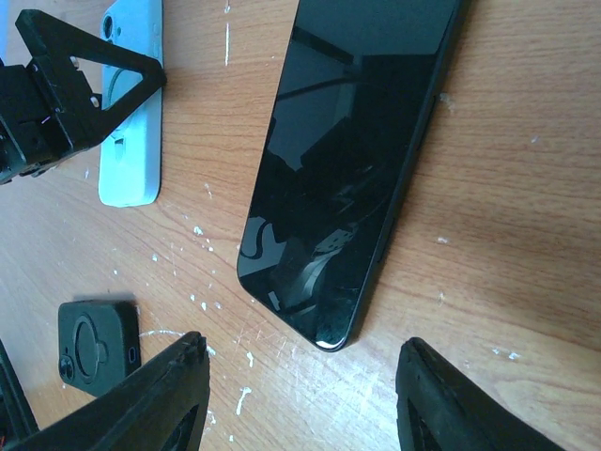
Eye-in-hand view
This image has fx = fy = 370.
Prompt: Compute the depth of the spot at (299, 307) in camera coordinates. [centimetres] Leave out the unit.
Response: 15.3

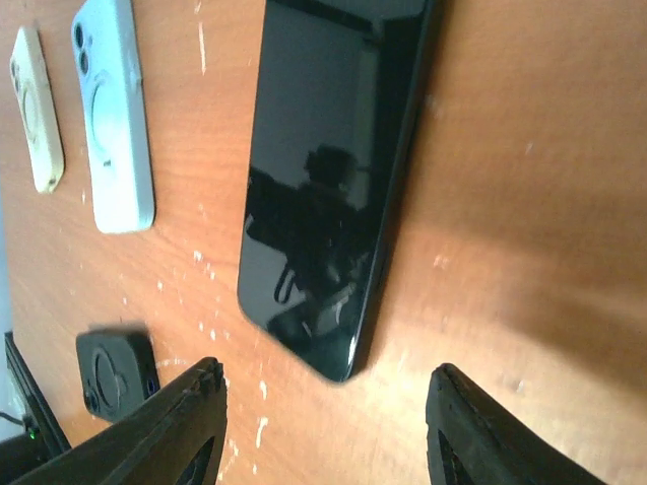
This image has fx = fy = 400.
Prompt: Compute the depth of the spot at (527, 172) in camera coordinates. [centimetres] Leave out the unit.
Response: 9.9

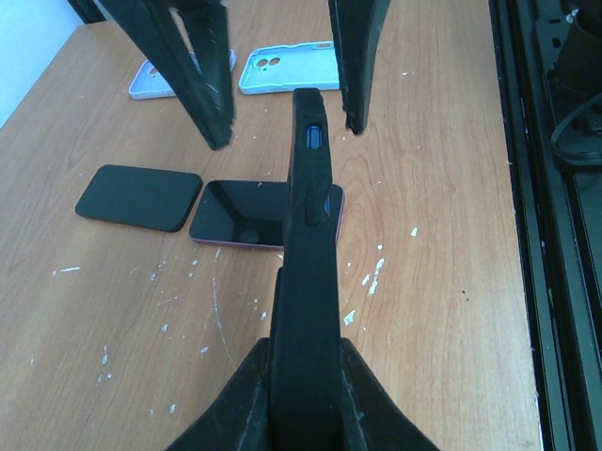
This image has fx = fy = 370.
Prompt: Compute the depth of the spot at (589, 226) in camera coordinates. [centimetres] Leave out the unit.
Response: 27.8

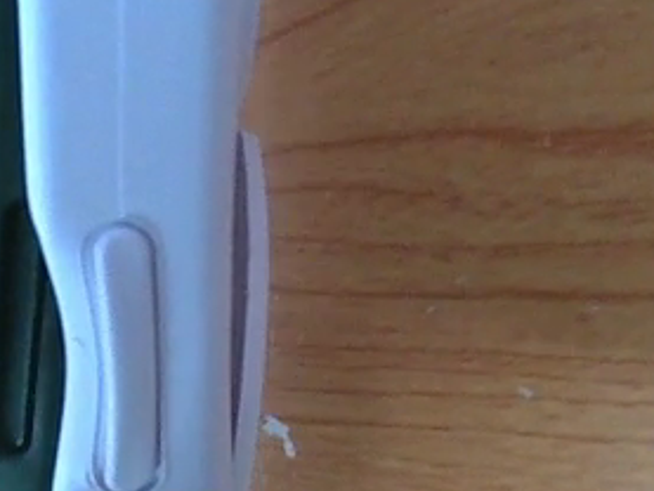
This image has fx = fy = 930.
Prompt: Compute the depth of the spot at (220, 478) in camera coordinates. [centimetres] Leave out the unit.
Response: 6.2

